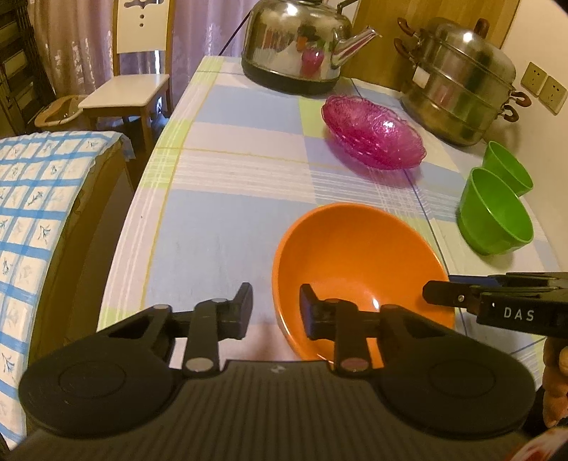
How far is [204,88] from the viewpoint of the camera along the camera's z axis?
1.494 feet

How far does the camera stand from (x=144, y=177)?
295 mm

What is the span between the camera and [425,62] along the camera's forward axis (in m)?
0.443

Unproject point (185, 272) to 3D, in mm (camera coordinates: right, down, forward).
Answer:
(-85, 45, 234)

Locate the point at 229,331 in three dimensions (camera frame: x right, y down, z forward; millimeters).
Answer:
(-18, 41, 96)

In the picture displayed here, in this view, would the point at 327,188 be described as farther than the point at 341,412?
Yes

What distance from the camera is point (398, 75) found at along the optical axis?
0.625 metres

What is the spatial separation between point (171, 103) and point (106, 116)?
46.1cm

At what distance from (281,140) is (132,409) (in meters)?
0.387

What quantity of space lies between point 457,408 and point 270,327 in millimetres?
194

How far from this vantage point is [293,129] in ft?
1.351

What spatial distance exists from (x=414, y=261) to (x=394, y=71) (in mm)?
665

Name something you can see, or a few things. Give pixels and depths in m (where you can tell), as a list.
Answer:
- orange bowl (355, 259): 0.231 m
- white chair (131, 89): 1.083 m
- blue-checked cloth (32, 213)
- steel kettle (298, 43): 0.412 m
- steel steamer pot (462, 89): 0.410 m

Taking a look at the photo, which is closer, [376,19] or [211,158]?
[211,158]

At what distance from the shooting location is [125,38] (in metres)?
1.016

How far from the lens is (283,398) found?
0.161 ft

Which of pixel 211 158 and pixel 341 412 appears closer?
pixel 341 412

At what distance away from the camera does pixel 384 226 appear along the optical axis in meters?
0.215
